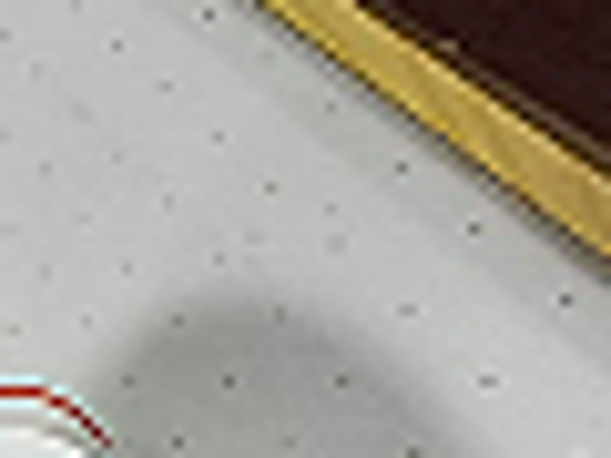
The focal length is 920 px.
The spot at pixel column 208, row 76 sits 10.7 in from the camera.
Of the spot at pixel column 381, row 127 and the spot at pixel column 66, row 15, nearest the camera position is the spot at pixel column 381, row 127.
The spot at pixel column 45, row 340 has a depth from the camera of 11.8 in.
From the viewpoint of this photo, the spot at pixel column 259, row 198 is 10.3 in away.
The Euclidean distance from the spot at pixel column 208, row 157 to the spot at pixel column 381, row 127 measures 2.1 in.
